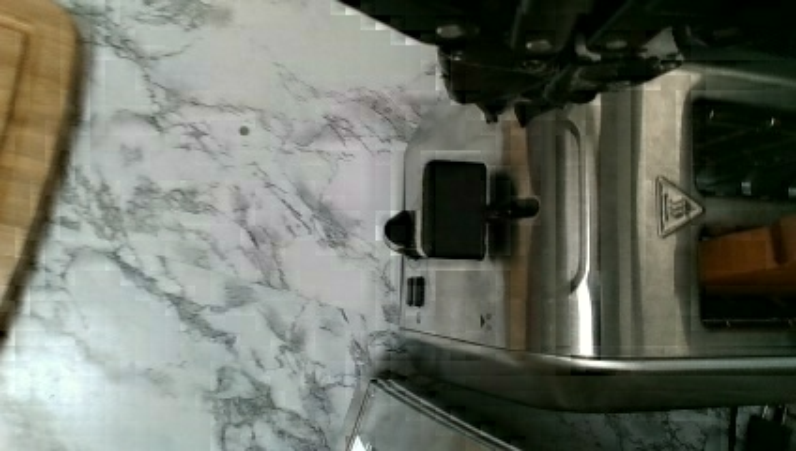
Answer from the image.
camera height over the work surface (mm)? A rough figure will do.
Approx. 361 mm.
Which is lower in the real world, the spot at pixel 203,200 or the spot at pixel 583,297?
The spot at pixel 203,200.
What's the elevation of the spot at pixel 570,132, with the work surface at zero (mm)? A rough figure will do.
Approx. 176 mm.
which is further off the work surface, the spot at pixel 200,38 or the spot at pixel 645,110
The spot at pixel 645,110.
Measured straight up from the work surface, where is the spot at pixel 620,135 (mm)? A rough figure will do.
Approx. 182 mm.
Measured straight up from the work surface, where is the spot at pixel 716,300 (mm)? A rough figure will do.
Approx. 186 mm.
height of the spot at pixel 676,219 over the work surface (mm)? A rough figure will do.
Approx. 185 mm.
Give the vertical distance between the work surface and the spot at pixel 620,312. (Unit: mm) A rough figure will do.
Approx. 180 mm.
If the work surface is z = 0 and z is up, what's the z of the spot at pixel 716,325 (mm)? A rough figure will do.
Approx. 186 mm.
